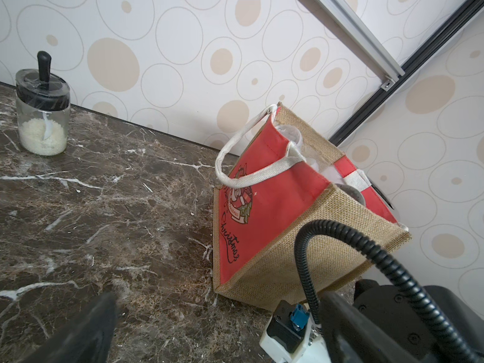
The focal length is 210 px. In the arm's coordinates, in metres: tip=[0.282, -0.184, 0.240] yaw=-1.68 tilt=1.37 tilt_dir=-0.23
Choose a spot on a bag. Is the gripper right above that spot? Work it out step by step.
Bag: pixel (325, 245)
Spot straight below the gripper: below the picture
Error right in the picture: about 0.193 m
Error up in the picture: about 0.125 m
Picture right, in the arm's axes = (cos(yaw), sin(yaw)) = (cos(-1.68), sin(-1.68)) = (-0.109, -0.994)
Picture up, in the arm's axes = (-sin(yaw), cos(yaw)) = (0.994, -0.109)
Move = error right * picture right + error up * picture up = 0.193 * (-0.109, -0.994) + 0.125 * (0.994, -0.109) = (0.103, -0.205) m
Target = tip + move = (0.282, -0.184) + (0.103, -0.205) = (0.385, -0.389) m
Distance to move = sqrt(0.103^2 + (-0.205)^2) = 0.229 m
Lined up (within 0.02 m)? 0.229 >= 0.02, so no
